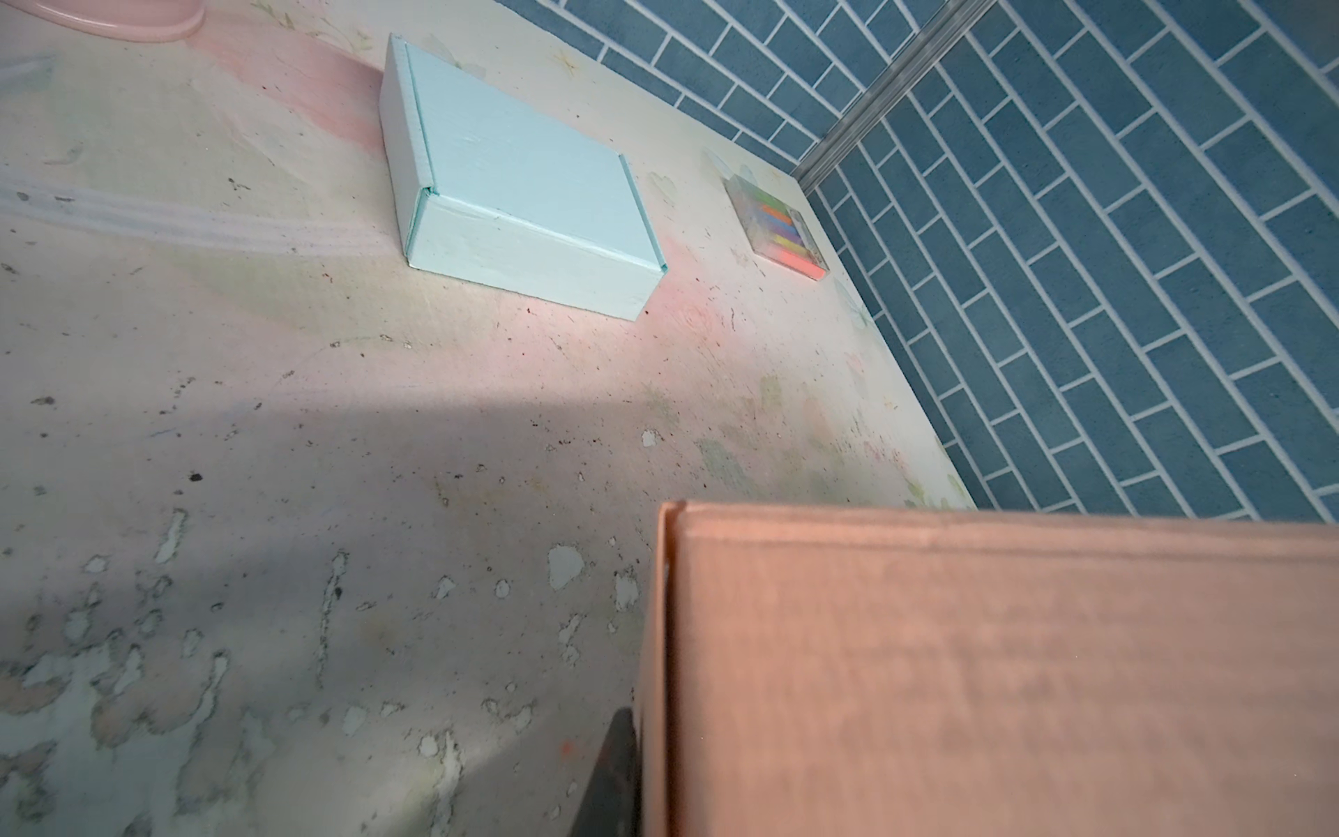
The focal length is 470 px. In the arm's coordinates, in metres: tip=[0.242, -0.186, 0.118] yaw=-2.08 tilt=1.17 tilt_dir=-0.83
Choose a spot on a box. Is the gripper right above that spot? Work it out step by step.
Box: at (518, 201)
Spot straight below the gripper: (459, 763)
Error right in the image ≈ -0.037 m (measured parallel to the ground, though from here the point appears right of the landing spot)
Error up in the image ≈ 0.234 m
Image right, in the arm's axes = (cos(yaw), sin(yaw)) = (cos(-2.08), sin(-2.08)) = (-0.487, -0.873)
Image up, in the arm's axes = (-sin(yaw), cos(yaw)) = (0.873, -0.487)
Move = error right · image right + error up · image up = -0.037 · (-0.487, -0.873) + 0.234 · (0.873, -0.487) = (0.222, -0.082) m
Goal = tip + move = (0.242, -0.186) + (0.222, -0.082) = (0.464, -0.268) m
Distance to move = √(0.222² + (-0.082)²) = 0.237 m
Lined up (within 0.02 m)? 0.237 ≥ 0.02, so no
